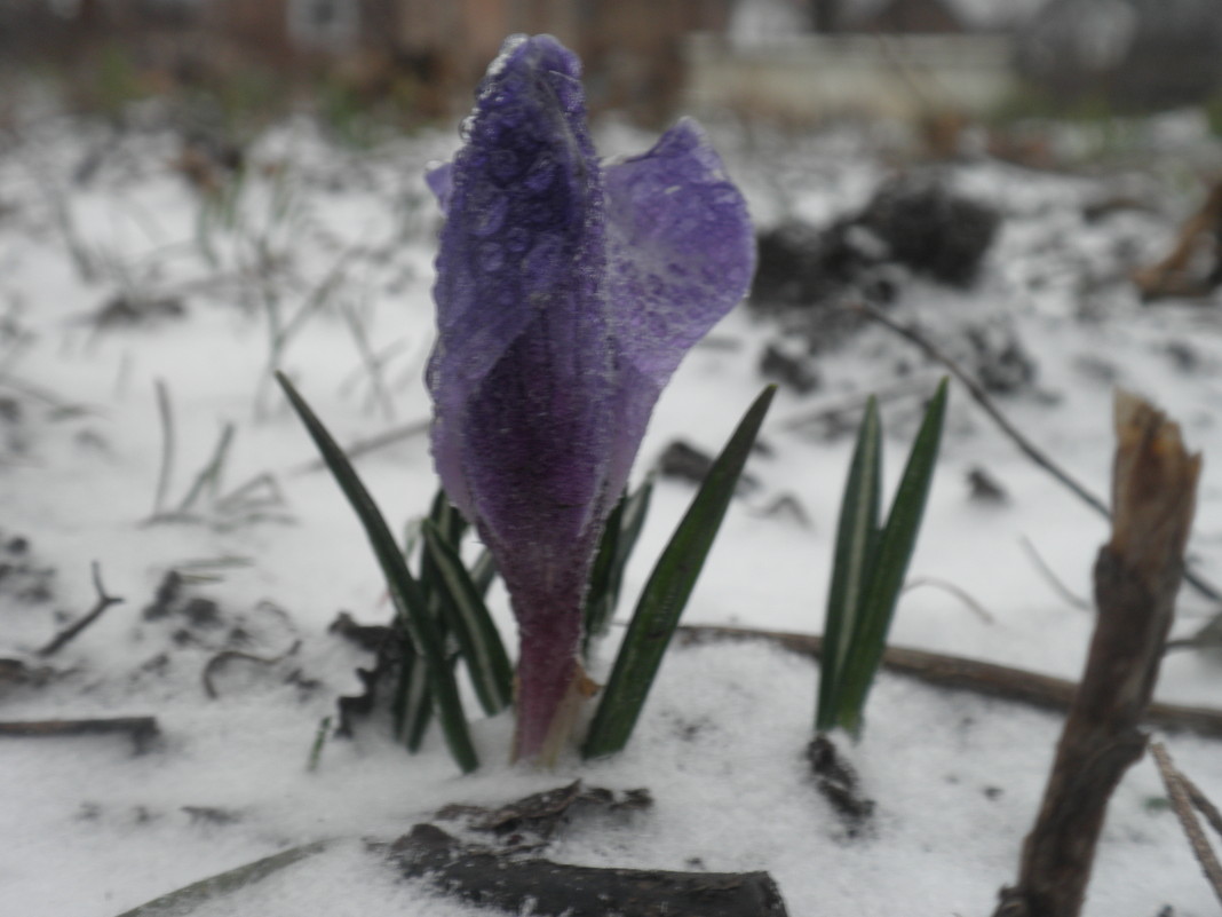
A string stretched from the purple crocus flower at [564, 339] to the thin branch at [165, 445] would measure 10.3 cm.
The dry wooden stick at [85, 621] and the narrow green leaf at [394, 582] are 4.8 cm apart.
The distance between the lens and the dry wooden stick at [85, 621] is 17.7 cm.
For the purple crocus flower versus the thin branch at [165, 445], closer to the camera is the purple crocus flower.
Depth-wise, of the spot at [851, 357] and the narrow green leaf at [394, 582], the nearer is the narrow green leaf at [394, 582].
Relative to the camera, the spot at [1219, 769] sits at a depth of 17.2 cm.
distance from the spot at [1219, 769] to the spot at [487, 662] is roughly 9.4 cm
The spot at [529, 748] and the spot at [851, 357] sit about 18.4 cm from each other.
